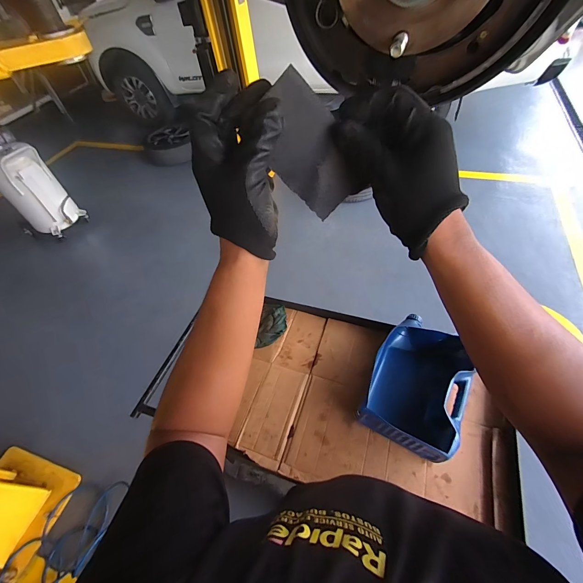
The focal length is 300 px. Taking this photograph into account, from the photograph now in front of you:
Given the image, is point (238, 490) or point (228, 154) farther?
point (238, 490)

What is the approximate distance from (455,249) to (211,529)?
0.965ft

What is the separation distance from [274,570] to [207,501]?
8.4cm

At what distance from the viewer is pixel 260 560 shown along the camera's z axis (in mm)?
202

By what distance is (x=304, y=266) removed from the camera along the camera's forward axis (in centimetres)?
217.6

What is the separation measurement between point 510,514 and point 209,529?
644 mm

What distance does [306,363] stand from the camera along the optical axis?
0.852 metres

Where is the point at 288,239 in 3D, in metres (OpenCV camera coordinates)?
(-0.022, -0.377, 2.198)

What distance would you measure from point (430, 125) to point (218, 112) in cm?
18.4

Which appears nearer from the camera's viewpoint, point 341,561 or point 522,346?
point 341,561

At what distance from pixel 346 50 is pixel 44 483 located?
211.0cm

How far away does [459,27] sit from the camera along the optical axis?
0.262 m

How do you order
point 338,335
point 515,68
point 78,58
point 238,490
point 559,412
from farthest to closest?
1. point 238,490
2. point 338,335
3. point 78,58
4. point 515,68
5. point 559,412

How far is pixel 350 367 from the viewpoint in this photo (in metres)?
0.825

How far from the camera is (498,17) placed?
272 millimetres

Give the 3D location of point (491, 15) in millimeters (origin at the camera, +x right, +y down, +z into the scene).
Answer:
(182, -251, 275)

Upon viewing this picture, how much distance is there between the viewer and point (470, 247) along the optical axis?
250 millimetres

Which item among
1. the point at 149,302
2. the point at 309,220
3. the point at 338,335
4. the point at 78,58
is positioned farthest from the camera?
the point at 149,302

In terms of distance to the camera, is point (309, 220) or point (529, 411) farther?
point (309, 220)

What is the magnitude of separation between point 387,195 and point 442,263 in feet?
0.243

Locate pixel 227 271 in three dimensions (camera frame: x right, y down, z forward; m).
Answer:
(-0.062, -0.019, 0.289)

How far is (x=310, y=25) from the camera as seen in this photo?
308 mm

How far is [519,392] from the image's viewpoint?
0.275 m
